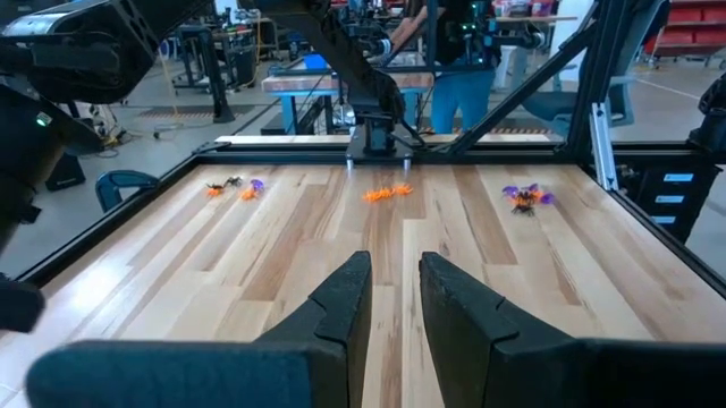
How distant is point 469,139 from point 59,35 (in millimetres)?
587

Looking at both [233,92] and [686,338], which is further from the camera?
[233,92]

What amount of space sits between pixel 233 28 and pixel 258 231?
18.268ft

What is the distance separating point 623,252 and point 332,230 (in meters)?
0.358

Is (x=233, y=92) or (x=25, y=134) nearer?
(x=25, y=134)

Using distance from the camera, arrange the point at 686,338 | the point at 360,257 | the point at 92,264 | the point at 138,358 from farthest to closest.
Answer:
1. the point at 92,264
2. the point at 686,338
3. the point at 360,257
4. the point at 138,358

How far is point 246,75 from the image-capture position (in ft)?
18.172

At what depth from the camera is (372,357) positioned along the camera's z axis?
0.316 meters

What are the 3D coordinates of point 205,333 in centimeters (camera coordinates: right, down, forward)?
(-15.1, 12.0, 34.6)

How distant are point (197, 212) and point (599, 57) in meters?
0.679

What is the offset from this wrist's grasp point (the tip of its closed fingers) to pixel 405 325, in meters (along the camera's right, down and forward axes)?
(0.028, 0.093, 0.236)

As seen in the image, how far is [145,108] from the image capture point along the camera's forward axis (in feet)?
16.472

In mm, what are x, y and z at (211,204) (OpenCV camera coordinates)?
(-244, -4, 581)

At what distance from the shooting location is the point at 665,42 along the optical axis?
4855mm

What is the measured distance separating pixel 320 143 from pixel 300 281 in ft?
1.402

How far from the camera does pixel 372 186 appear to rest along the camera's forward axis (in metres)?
0.620

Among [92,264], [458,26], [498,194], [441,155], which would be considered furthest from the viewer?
[458,26]

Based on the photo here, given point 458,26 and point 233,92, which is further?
point 233,92

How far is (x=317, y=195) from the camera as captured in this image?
597 millimetres

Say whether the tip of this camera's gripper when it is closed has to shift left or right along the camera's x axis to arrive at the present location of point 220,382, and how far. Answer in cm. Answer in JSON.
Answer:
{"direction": "left", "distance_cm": 2.4}

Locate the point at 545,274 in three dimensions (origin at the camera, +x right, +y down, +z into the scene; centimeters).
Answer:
(19.8, 7.5, 40.3)

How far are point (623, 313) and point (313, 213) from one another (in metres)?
0.389

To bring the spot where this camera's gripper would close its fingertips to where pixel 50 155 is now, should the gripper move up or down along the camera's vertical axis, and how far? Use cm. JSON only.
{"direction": "up", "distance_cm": 5.3}

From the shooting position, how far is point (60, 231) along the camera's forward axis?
2.298m

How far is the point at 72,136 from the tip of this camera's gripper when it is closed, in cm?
26.8

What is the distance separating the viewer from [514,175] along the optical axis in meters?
0.640

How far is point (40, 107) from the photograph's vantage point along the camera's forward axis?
232 millimetres
